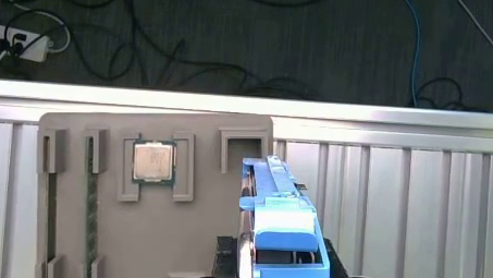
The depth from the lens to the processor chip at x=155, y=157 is 366 millimeters.
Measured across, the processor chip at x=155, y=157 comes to 34 millimeters.
